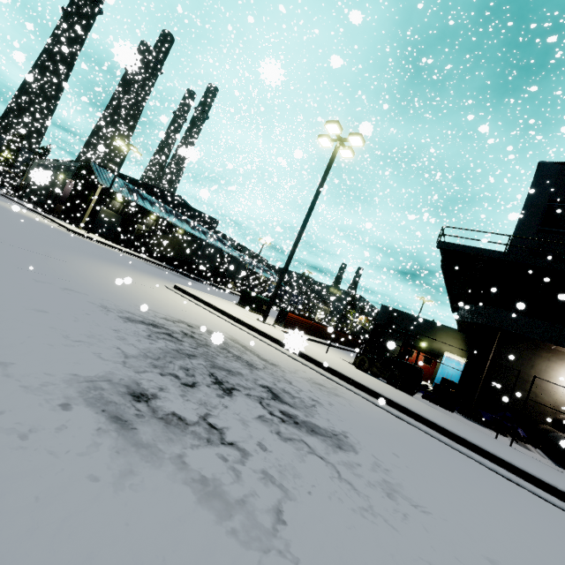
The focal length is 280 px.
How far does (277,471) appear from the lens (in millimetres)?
2564

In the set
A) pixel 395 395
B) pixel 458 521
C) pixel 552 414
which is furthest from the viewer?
pixel 552 414

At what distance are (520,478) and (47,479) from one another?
7858 millimetres

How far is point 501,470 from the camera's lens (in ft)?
18.6

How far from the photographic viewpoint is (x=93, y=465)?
1.81 meters

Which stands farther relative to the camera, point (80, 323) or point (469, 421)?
point (469, 421)

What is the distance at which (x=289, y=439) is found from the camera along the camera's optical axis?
3.31m

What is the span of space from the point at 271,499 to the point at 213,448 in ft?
2.12

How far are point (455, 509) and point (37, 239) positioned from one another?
14656 millimetres

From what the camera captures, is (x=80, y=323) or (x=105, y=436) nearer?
(x=105, y=436)

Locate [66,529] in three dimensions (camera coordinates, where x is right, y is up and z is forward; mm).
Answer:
(-1053, -1204, 1378)

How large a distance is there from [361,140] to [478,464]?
13.0 m

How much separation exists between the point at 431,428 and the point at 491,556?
14.6 feet

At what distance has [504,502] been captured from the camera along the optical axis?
13.8 feet

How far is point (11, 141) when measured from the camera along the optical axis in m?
73.6

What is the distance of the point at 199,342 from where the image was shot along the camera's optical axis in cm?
593

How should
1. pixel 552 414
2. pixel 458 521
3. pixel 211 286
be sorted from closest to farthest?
pixel 458 521, pixel 552 414, pixel 211 286

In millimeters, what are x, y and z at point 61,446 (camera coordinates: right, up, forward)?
(-1449, -1073, 1852)

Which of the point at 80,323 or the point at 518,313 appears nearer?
the point at 80,323

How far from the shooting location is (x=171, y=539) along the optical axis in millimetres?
1553

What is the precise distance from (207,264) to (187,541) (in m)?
32.0

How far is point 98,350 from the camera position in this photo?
11.6 ft

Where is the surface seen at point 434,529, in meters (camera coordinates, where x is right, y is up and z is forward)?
(1.47, -2.39, 2.73)
